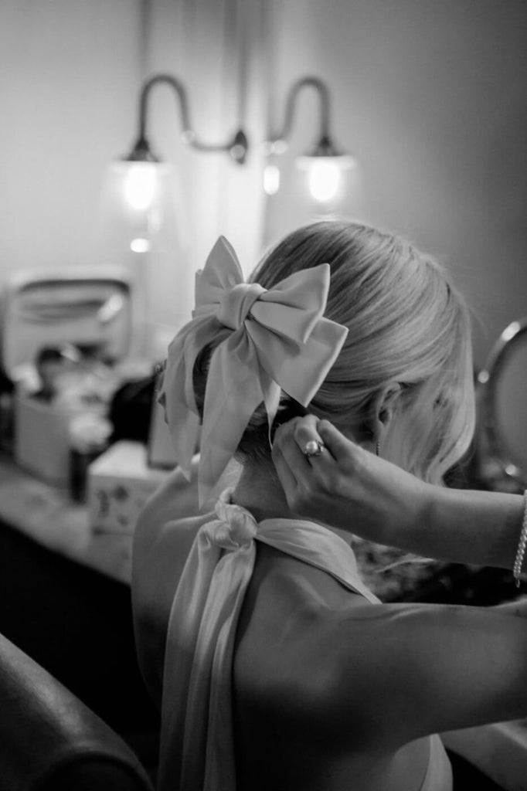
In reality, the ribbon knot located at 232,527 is 38 millimeters wide.
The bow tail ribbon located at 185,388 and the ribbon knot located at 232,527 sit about 128 millimeters from each other.
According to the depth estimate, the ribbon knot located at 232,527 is 1117 millimeters from the camera.
